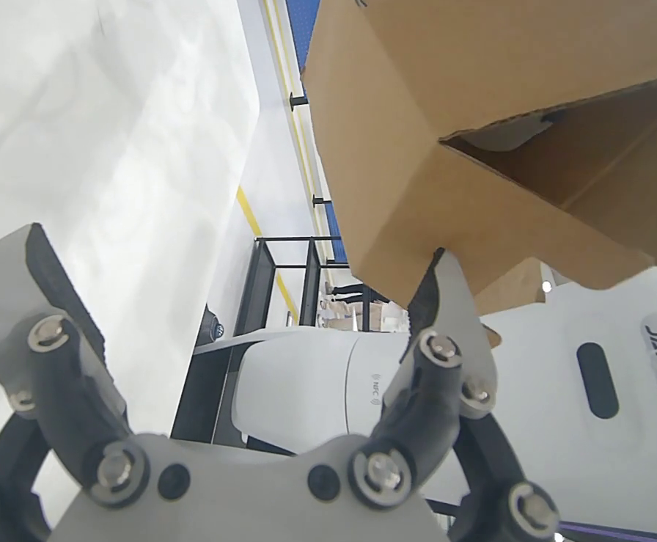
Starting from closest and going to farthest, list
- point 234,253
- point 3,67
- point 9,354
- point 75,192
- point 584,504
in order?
point 9,354
point 3,67
point 75,192
point 584,504
point 234,253

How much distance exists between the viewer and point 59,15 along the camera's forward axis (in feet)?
0.57

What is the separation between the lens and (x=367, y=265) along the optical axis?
150mm

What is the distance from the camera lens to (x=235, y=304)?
6.780 ft

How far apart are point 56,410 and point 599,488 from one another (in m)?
0.43

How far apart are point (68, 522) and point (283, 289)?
288.8 cm

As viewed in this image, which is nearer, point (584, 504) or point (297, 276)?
point (584, 504)

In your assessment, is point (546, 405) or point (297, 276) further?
point (297, 276)

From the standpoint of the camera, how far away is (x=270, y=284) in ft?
8.19

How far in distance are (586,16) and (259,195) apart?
2.46 meters

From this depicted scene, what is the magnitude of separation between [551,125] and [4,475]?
0.661ft

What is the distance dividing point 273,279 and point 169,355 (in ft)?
7.22

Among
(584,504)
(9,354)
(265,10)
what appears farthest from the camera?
(265,10)

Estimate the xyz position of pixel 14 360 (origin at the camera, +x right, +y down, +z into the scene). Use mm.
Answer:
(-65, 20, 63)

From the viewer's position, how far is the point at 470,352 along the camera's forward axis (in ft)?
0.31

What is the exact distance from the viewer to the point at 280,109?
2988mm

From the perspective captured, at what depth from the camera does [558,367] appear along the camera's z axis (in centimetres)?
39.7

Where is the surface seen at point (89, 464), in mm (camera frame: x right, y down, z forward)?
(-42, 35, 58)

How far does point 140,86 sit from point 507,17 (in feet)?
0.92

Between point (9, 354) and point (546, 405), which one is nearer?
point (9, 354)

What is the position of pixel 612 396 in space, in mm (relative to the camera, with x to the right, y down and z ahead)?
(250, 110, 358)

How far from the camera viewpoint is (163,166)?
0.31 meters

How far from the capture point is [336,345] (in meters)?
0.55
